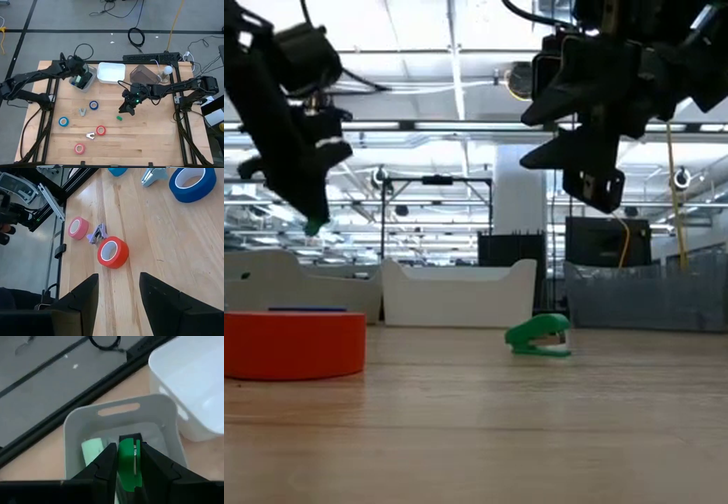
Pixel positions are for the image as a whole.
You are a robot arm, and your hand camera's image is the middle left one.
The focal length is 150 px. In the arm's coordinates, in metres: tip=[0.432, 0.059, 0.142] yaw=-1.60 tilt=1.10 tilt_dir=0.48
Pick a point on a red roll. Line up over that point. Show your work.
Red roll: pixel (113, 252)
Where the gripper would land: (186, 307)
Gap right in the image: about -0.101 m
Gap up in the image: about 0.115 m
Image right, in the arm's axes = (cos(yaw), sin(yaw)) = (cos(-1.60), sin(-1.60)) = (-0.029, -1.000)
Image up, in the arm's axes = (-sin(yaw), cos(yaw)) = (1.000, -0.029)
Move = gap right * image right + gap up * image up = -0.101 * (-0.029, -1.000) + 0.115 * (1.000, -0.029) = (0.118, 0.098) m
Goal = tip + move = (0.432, 0.059) + (0.118, 0.098) = (0.550, 0.157) m
Distance to move = sqrt(0.118^2 + 0.098^2) = 0.153 m
Lined up already (within 0.02 m)? 0.153 >= 0.02, so no
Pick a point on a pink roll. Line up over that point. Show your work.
Pink roll: pixel (78, 227)
Where the gripper would land: (186, 307)
Gap right in the image: about -0.205 m
Gap up in the image: about 0.227 m
Image right, in the arm's axes = (cos(yaw), sin(yaw)) = (cos(-1.60), sin(-1.60)) = (-0.029, -1.000)
Image up, in the arm's axes = (-sin(yaw), cos(yaw)) = (1.000, -0.029)
Move = gap right * image right + gap up * image up = -0.205 * (-0.029, -1.000) + 0.227 * (1.000, -0.029) = (0.233, 0.198) m
Goal = tip + move = (0.432, 0.059) + (0.233, 0.198) = (0.665, 0.257) m
Distance to move = sqrt(0.233^2 + 0.198^2) = 0.306 m
Lined up already (within 0.02 m)? 0.306 >= 0.02, so no
